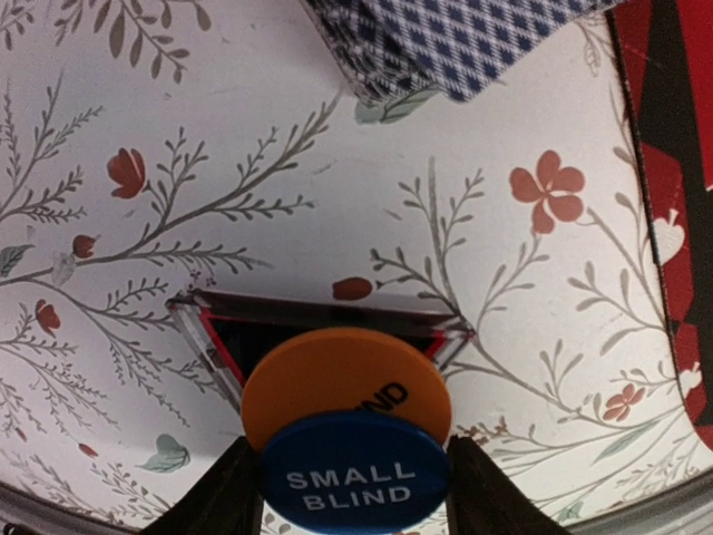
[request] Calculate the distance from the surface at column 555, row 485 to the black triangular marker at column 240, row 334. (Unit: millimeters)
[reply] 120 millimeters
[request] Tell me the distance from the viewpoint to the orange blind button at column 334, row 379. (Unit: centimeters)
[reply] 7.6 centimeters
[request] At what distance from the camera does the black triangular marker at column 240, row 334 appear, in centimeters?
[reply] 8.4 centimeters
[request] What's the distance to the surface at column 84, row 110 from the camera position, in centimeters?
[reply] 7.2 centimeters
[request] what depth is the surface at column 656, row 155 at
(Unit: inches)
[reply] 2.8 inches
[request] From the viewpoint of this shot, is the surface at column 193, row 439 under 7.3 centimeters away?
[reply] No
